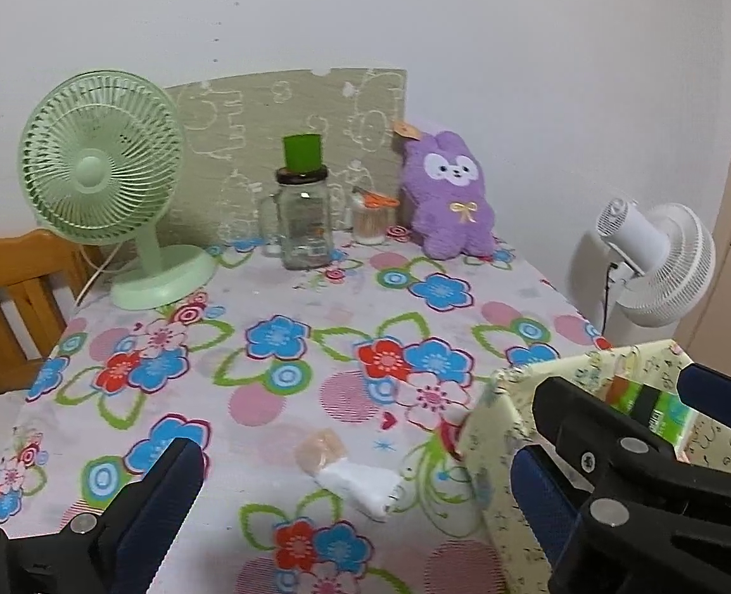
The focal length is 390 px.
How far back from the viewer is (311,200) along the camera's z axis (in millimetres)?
507

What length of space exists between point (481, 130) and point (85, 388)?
725mm

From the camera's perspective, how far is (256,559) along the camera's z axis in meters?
0.214

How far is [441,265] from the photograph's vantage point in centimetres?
56.9

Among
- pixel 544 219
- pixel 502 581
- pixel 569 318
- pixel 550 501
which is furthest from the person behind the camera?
pixel 544 219

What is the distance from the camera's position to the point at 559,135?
0.677 metres

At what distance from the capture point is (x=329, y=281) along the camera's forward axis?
0.527 metres

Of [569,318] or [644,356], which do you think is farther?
[569,318]

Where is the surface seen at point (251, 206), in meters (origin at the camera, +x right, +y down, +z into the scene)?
(-0.193, -0.156, 0.633)

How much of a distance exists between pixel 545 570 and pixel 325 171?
0.497 m

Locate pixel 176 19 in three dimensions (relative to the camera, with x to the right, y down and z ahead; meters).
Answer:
(-0.283, -0.438, 0.436)

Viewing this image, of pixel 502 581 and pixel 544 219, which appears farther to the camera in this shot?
pixel 544 219

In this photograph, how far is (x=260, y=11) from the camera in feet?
1.533

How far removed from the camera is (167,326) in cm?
44.2

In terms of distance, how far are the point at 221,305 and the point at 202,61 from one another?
386mm

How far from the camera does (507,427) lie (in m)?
0.203

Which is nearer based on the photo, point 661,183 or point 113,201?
point 113,201

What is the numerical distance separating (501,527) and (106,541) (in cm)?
22.3

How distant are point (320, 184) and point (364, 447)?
346 mm

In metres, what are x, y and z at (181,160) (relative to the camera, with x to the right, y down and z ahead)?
(-0.208, -0.161, 0.394)

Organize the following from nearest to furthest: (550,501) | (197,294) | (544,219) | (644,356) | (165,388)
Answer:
(550,501) < (644,356) < (165,388) < (197,294) < (544,219)

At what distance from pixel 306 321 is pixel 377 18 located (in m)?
0.491

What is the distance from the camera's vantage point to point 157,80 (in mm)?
481
